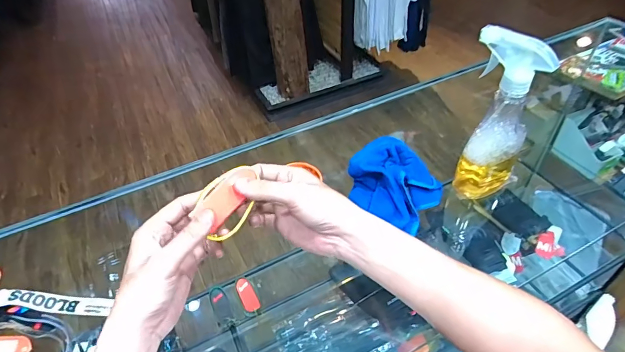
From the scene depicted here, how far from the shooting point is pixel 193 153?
8.032 feet

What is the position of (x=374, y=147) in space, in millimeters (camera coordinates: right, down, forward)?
(79, -36, 494)

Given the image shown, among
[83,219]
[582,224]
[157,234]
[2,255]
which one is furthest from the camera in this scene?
[83,219]

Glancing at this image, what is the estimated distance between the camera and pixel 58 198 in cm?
220.8

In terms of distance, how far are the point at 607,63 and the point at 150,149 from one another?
7.649 feet

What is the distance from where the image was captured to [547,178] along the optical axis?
1.157m

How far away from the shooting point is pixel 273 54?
8.107 ft

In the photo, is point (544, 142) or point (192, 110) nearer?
point (544, 142)

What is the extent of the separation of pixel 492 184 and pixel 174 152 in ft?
7.233

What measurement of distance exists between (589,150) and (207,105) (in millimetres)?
2350

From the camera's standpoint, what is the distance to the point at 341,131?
8.135ft

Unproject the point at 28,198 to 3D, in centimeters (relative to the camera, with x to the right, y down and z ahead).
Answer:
(-160.2, 12.8, 217.0)

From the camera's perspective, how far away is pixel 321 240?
0.385 m

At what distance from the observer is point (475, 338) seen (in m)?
0.359

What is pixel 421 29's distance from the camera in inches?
99.10

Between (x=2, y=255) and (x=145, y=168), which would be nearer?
(x=2, y=255)

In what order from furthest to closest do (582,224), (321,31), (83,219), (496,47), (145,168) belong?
(321,31)
(145,168)
(83,219)
(582,224)
(496,47)

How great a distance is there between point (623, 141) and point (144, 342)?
138.2 cm

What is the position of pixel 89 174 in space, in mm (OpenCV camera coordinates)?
(-1364, -11, 2353)

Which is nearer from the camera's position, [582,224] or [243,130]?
[582,224]

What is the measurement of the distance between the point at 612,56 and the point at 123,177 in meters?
2.358

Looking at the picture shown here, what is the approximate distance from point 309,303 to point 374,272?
739 millimetres

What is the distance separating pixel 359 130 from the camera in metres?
2.524
